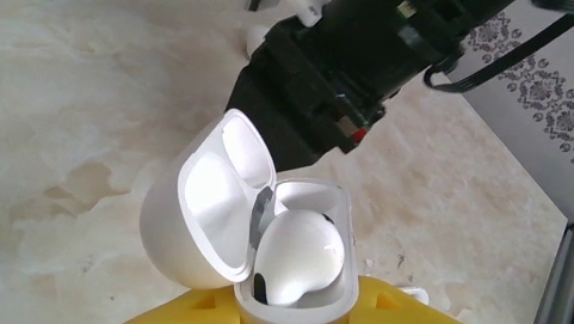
Looking at the picture, would you say the lid is left or right of the earbud?
left
Looking at the gripper camera image, is the earbud narrower than 3.4 centimeters?
yes
